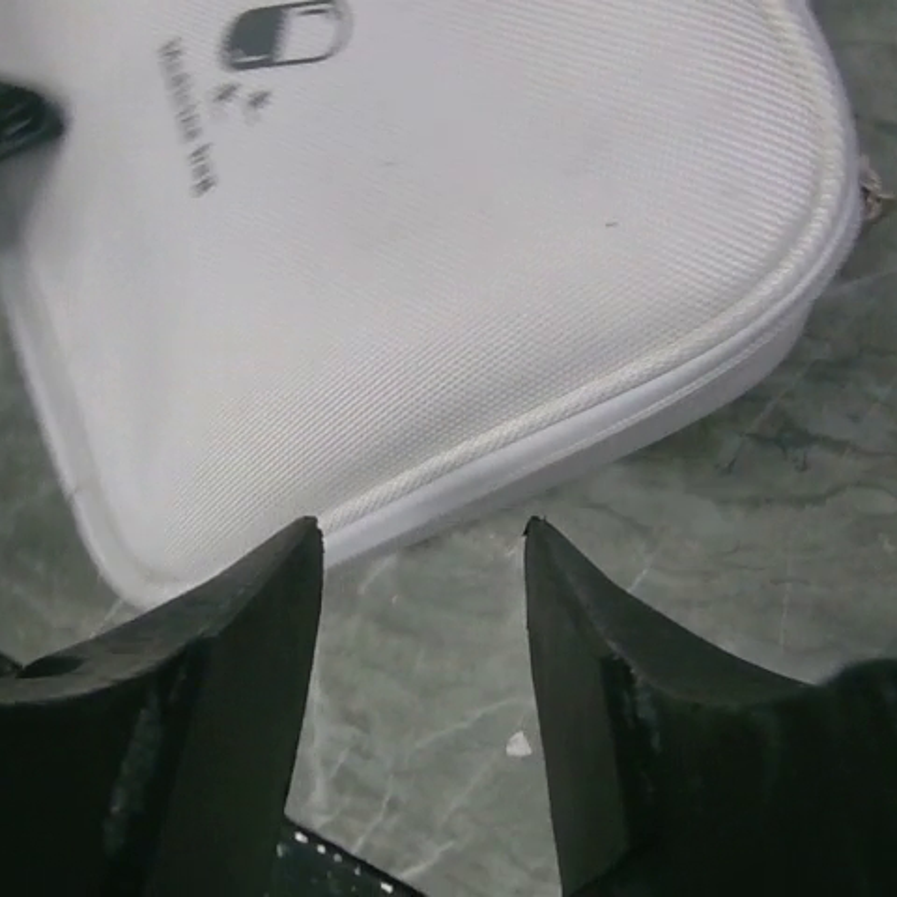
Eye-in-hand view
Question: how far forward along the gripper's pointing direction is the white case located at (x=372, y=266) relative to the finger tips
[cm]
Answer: 6.1 cm.

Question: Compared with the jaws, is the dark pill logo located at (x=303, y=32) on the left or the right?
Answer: Left.

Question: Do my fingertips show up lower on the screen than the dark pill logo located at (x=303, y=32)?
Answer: Yes.

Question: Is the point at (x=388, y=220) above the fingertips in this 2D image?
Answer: Yes.

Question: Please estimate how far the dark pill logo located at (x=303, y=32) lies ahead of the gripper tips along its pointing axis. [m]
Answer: 0.114 m.

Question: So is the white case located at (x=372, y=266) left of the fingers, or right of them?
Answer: Left.

